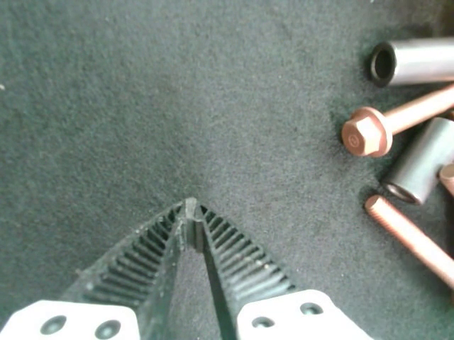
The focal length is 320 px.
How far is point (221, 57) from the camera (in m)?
0.12
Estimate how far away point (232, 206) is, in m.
0.13
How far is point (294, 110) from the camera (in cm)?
13.0
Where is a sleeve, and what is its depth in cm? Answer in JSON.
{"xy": [411, 63], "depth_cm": 12.1}
